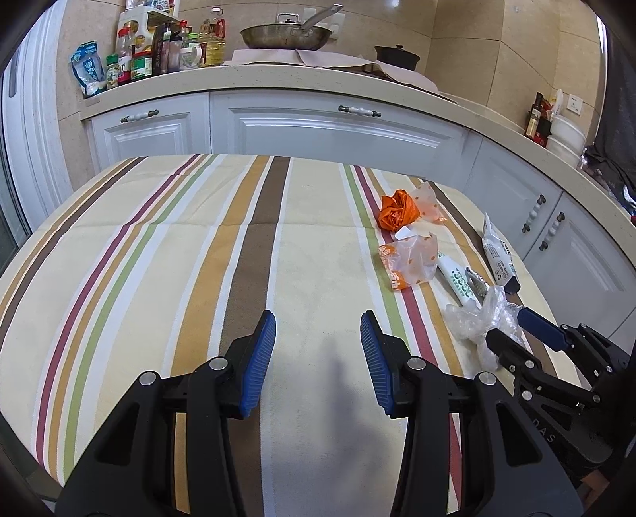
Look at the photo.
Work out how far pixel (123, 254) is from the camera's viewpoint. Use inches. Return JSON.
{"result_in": 7.6}
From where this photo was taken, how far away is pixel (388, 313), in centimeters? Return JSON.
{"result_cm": 19.0}
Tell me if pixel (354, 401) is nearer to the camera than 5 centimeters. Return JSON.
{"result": false}
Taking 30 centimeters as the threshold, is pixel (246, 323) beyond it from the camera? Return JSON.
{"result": false}
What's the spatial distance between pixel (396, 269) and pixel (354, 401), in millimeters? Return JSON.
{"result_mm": 117}
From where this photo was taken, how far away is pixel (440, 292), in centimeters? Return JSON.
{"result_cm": 21.2}
